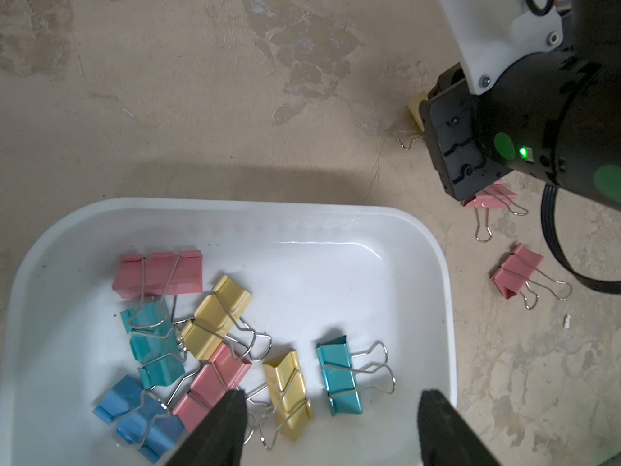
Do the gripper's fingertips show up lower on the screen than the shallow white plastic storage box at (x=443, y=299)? Yes.
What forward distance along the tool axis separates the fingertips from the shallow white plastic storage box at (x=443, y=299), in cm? ~10.5 cm.
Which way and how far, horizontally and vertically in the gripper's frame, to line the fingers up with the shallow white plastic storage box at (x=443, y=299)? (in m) 0.074 m to the right and 0.046 m down.
